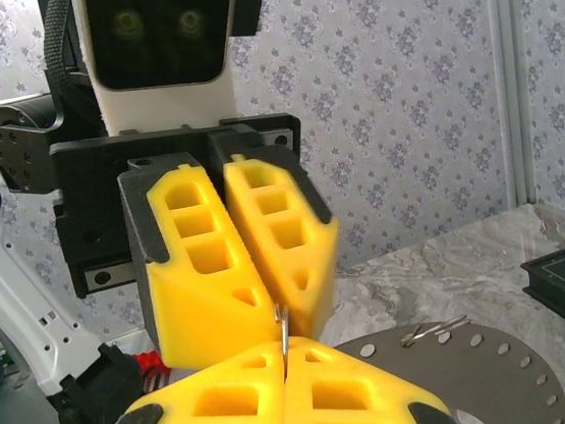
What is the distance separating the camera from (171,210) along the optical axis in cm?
11.7

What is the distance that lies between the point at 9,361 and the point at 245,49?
28.61 inches

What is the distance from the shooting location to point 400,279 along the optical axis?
666 millimetres

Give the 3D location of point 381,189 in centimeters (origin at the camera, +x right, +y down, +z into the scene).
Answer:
(19.3, -4.5, 77.7)

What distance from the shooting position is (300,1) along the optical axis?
65.3 cm

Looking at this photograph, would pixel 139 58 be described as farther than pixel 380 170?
No

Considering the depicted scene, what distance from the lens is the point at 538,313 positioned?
0.509 meters

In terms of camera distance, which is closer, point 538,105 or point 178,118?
point 178,118

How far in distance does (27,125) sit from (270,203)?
0.184 meters

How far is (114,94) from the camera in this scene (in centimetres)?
13.0

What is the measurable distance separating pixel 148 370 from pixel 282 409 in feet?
2.059

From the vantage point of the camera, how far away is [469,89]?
747 mm

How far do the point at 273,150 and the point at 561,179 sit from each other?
2.559ft

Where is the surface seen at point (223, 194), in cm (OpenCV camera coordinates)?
(-2.0, -0.6, 13.5)

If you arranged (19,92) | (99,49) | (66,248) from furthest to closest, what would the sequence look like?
(19,92) → (66,248) → (99,49)

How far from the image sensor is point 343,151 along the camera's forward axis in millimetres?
742

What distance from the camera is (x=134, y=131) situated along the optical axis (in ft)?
0.471

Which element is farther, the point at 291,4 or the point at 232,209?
the point at 291,4

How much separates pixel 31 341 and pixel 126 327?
0.390 m

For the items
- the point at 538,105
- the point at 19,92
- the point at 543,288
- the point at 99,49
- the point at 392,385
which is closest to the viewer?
the point at 392,385

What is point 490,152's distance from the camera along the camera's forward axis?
0.793m

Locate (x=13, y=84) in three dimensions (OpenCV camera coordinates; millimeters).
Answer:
(-424, -202, 616)

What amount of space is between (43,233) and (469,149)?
0.809m
